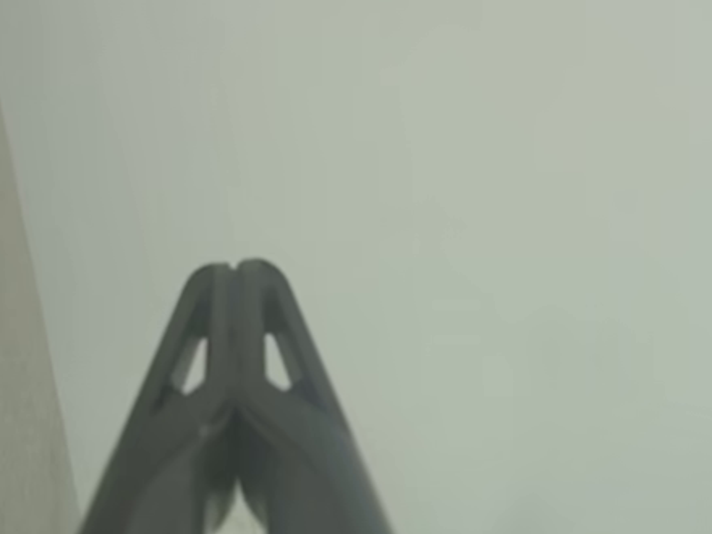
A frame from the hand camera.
- Using depth, how far is point [484, 194] from point [657, 245]?
A: 35.9 cm B: 17.0 cm C: 52.2 cm D: 24.7 cm
- B
- Checking: how far is point [478, 424] from my camera right now?
A: 133.4 cm B: 86.3 cm
- B
- In this image, which is closer: point [290, 139] or point [481, 277]?
A: point [481, 277] B: point [290, 139]
- B
